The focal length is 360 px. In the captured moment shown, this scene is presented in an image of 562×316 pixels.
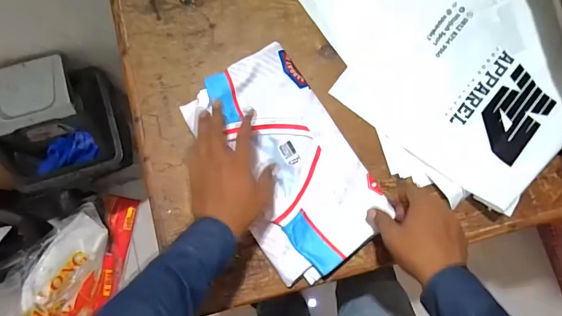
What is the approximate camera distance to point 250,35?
59.6 cm

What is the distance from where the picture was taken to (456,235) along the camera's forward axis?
0.413 m

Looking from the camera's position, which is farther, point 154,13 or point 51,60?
point 51,60

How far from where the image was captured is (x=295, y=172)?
0.539 metres

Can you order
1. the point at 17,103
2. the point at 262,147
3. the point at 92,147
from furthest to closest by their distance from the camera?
the point at 92,147 → the point at 17,103 → the point at 262,147

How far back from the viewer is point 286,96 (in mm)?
551

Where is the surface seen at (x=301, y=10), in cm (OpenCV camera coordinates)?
(3.4, -24.7, 60.1)

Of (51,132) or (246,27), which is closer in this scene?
(246,27)

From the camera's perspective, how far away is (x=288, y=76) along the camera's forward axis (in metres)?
0.551

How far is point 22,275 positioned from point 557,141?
1281 millimetres

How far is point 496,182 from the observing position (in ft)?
1.695

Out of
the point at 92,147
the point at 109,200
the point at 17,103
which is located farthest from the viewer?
the point at 109,200

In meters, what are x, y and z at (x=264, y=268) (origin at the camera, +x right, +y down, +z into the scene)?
(-0.024, 0.165, 0.533)

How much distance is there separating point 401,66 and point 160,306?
1.571 ft

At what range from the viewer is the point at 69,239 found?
1.108 meters

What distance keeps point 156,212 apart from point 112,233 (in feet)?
2.810

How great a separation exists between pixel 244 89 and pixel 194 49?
120mm

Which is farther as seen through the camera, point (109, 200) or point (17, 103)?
point (109, 200)

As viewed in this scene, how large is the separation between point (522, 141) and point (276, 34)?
412 mm

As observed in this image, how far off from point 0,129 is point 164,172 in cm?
53.8

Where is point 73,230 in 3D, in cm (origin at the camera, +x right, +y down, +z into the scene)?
(-64.6, 22.5, 111.6)

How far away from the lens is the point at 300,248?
20.24 inches

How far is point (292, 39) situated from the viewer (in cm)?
59.8
